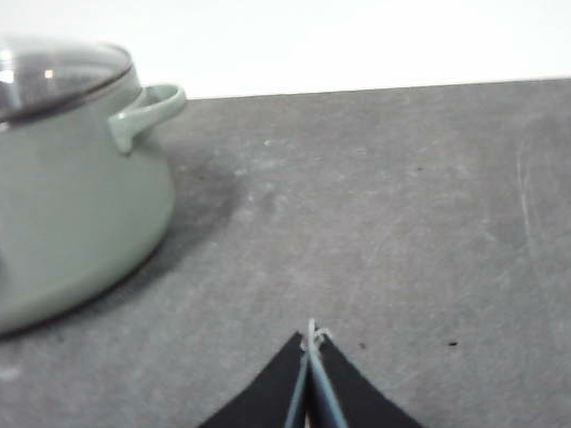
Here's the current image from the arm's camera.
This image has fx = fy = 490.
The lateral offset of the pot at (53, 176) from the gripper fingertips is 15 cm to the left.
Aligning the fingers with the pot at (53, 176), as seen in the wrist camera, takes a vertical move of 1 cm up.
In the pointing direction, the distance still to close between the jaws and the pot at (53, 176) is 16 cm.
